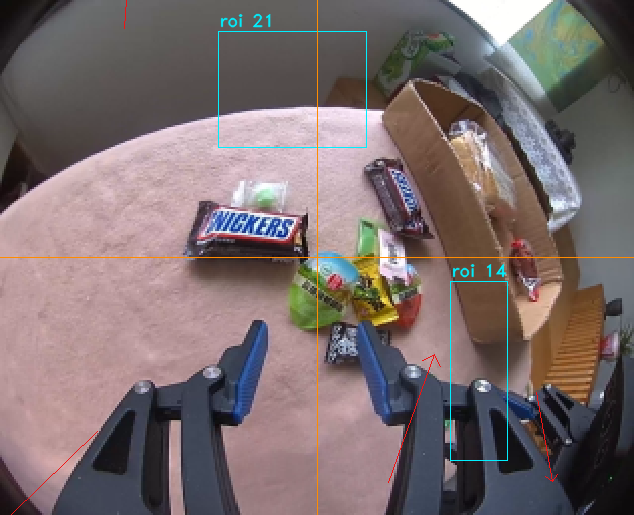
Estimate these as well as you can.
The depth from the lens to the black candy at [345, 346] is 14.9 cm.
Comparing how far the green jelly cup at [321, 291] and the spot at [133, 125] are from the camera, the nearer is the green jelly cup at [321, 291].
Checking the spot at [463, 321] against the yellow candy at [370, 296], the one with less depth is the yellow candy at [370, 296].
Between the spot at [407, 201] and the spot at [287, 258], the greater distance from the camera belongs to the spot at [407, 201].
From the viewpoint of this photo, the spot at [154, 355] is 12.0 cm away.
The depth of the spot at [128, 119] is 42.7 cm.
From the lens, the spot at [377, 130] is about 21.9 cm away.
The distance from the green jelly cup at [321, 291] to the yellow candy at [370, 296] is 3.5 cm.
